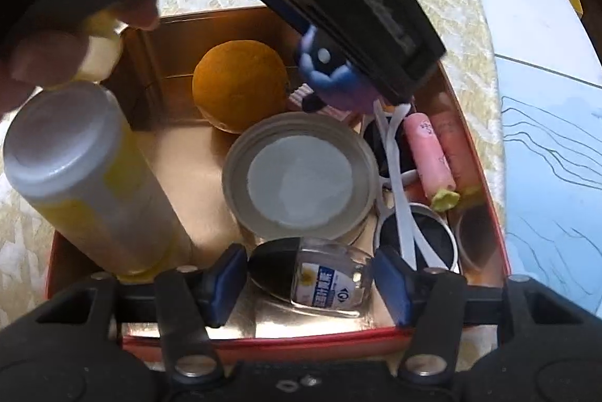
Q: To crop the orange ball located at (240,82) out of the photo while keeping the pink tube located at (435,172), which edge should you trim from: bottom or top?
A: Top.
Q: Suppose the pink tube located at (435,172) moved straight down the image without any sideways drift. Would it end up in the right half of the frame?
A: Yes.
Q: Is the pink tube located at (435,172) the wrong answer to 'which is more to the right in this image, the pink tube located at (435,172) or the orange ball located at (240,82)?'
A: No.
